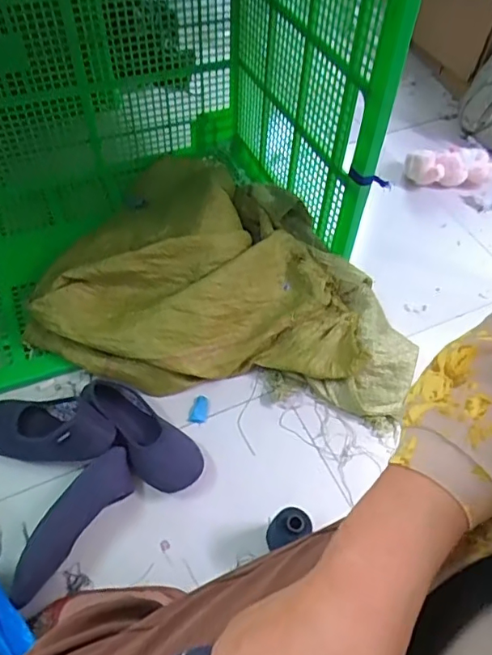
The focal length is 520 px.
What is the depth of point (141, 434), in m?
0.842
